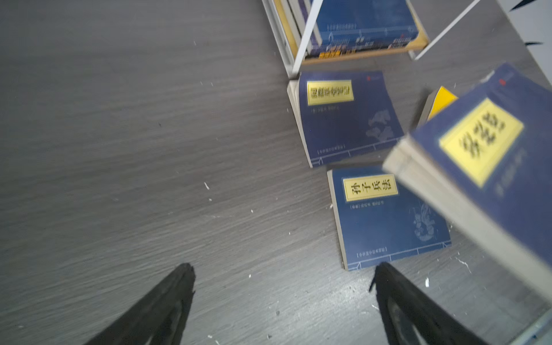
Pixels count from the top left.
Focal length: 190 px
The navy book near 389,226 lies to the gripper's right.
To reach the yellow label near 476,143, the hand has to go right.
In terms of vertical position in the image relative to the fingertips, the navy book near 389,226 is further up.
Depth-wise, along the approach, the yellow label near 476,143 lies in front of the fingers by 5.2 cm.
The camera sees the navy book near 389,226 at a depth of 28.7 cm.
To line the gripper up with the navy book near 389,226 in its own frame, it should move 16.1 cm to the right and 11.8 cm down.
